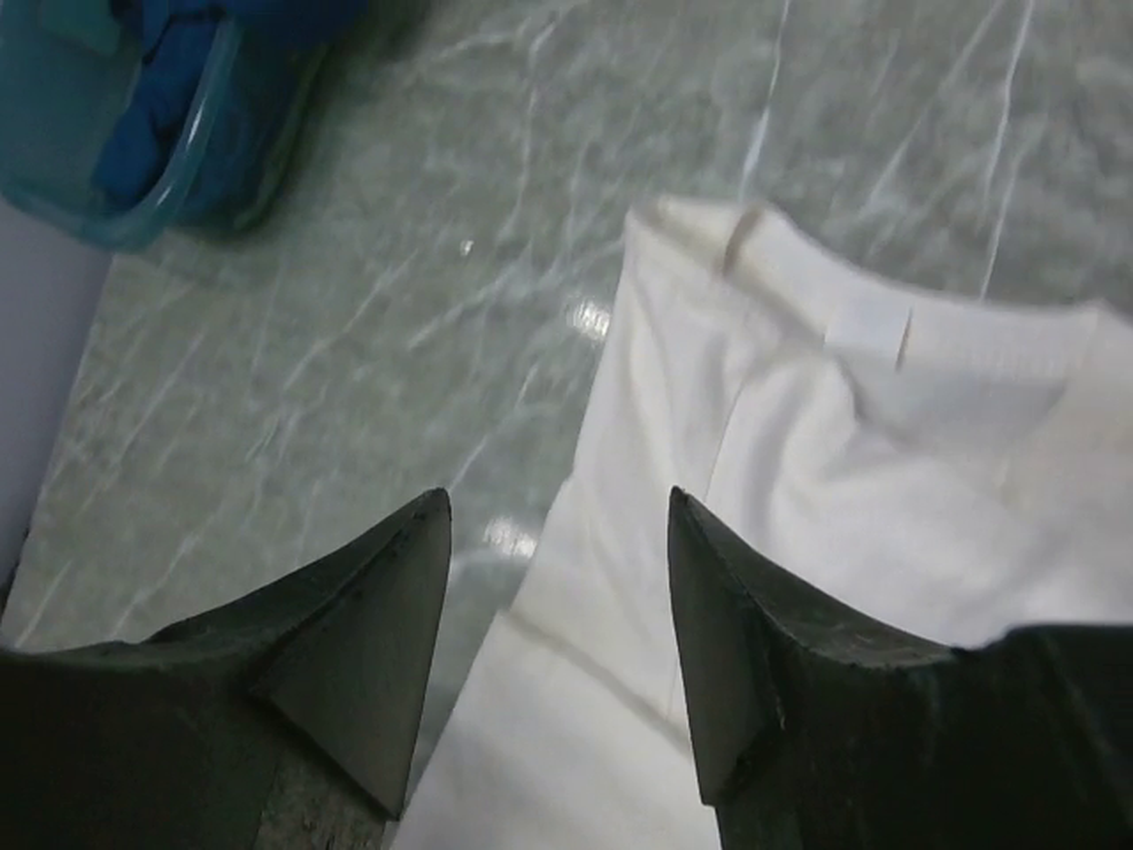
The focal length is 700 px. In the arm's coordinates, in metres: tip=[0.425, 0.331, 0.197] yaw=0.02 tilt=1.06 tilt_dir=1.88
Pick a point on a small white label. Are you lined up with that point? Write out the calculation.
Small white label: pixel (871, 328)
Spot straight below the gripper: (754, 504)
Error right in the picture ≈ 0.051 m
Error up in the picture ≈ 0.074 m
Picture right, in the arm's axes = (cos(yaw), sin(yaw)) = (cos(0.02), sin(0.02)) = (1.000, 0.020)
Picture up, in the arm's axes = (-sin(yaw), cos(yaw)) = (-0.020, 1.000)
Move = error right × picture right + error up × picture up = 0.051 × (1.000, 0.020) + 0.074 × (-0.020, 1.000) = (0.050, 0.075) m
New position = tip + move = (0.425, 0.331) + (0.050, 0.075) = (0.475, 0.406) m
Length of the move = √(0.050² + 0.075²) = 0.090 m
Lined up (within 0.02 m)? 0.090 ≥ 0.02, so no
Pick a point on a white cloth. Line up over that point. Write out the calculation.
White cloth: pixel (917, 450)
Spot straight below the gripper: (754, 504)
Error right in the picture ≈ 0.067 m
Error up in the picture ≈ 0.022 m
Picture right, in the arm's axes = (cos(yaw), sin(yaw)) = (cos(0.02), sin(0.02)) = (1.000, 0.020)
Picture up, in the arm's axes = (-sin(yaw), cos(yaw)) = (-0.020, 1.000)
Move = error right × picture right + error up × picture up = 0.067 × (1.000, 0.020) + 0.022 × (-0.020, 1.000) = (0.067, 0.023) m
New position = tip + move = (0.425, 0.331) + (0.067, 0.023) = (0.492, 0.354) m
Length of the move = √(0.067² + 0.023²) = 0.071 m
Already lined up (within 0.02 m)? 0.071 ≥ 0.02, so no
